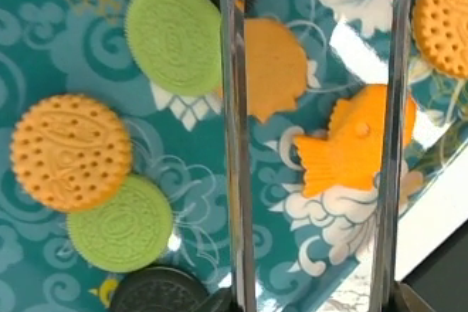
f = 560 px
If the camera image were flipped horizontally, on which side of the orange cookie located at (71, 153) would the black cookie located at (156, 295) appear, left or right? left
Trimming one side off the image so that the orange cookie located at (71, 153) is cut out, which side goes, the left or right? left
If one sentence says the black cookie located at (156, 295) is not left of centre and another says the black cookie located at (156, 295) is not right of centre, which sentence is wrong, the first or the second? the first
